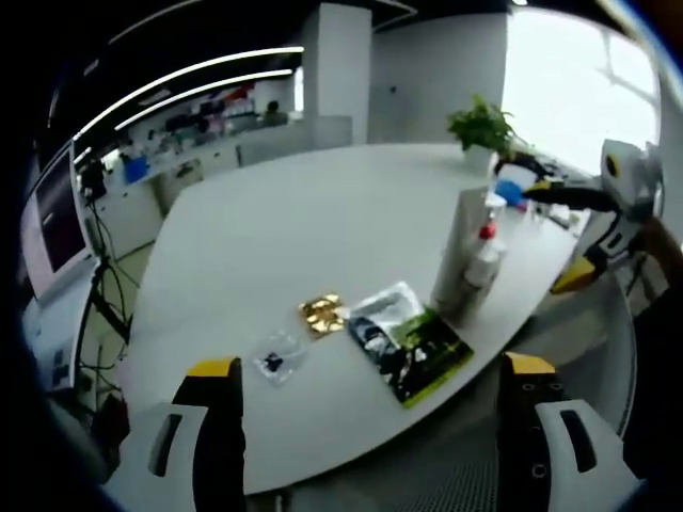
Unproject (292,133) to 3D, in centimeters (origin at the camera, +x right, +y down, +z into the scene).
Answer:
(-39.1, -72.4, 108.2)

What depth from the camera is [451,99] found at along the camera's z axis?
193.6cm

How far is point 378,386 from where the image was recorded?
0.229 metres

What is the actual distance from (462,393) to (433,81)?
2.986 meters

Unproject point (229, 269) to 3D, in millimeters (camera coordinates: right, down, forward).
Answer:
(-250, 12, 375)

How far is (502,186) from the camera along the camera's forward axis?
60.9 centimetres

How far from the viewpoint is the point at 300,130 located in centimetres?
108.8

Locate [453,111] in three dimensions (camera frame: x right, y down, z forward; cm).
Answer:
(103.1, -172.5, 201.2)

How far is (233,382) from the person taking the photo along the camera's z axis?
0.075m

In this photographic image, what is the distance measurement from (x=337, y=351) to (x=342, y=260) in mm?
175

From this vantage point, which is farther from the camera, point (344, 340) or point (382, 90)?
point (382, 90)

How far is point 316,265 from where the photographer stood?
1.270 ft

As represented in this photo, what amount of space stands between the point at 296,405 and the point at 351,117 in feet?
6.736

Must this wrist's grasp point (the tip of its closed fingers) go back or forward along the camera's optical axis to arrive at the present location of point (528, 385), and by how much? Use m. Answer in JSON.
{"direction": "back", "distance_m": 0.062}

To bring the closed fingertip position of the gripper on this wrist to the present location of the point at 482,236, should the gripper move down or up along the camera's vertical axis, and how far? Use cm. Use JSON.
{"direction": "up", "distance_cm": 8.2}

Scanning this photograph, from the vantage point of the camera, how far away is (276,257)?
40.2 centimetres

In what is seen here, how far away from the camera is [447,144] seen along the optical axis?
1.436m

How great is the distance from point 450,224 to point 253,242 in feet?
1.466

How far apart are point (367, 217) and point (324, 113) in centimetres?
239.3

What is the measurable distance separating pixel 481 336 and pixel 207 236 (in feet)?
1.988

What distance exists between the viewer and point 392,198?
0.601m

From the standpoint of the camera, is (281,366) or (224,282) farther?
(224,282)

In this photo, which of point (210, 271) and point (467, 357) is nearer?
point (467, 357)

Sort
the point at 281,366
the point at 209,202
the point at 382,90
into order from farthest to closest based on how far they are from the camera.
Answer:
the point at 382,90, the point at 209,202, the point at 281,366

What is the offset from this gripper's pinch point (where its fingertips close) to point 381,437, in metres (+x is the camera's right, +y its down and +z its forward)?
(0.022, 0.129, 0.057)

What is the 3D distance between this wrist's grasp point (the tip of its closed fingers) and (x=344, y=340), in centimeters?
16.1

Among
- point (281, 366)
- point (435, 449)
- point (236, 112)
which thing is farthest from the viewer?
point (236, 112)
